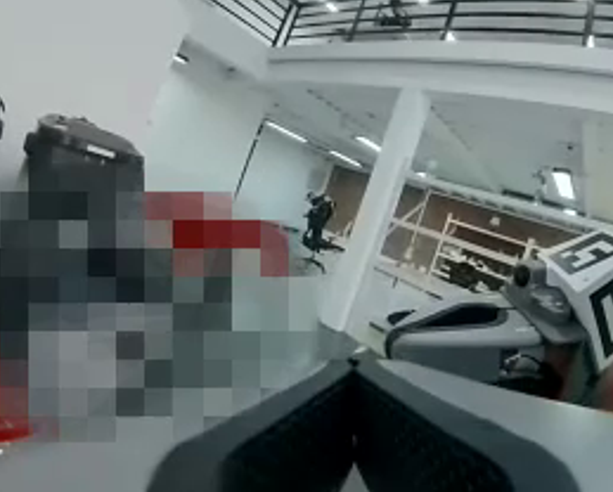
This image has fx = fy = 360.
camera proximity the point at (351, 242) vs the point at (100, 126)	point at (100, 126)
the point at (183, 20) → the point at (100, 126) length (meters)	0.97
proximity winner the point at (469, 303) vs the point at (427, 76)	point at (469, 303)
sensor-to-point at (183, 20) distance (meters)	2.26
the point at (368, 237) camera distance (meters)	3.11
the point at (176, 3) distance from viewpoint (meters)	2.17
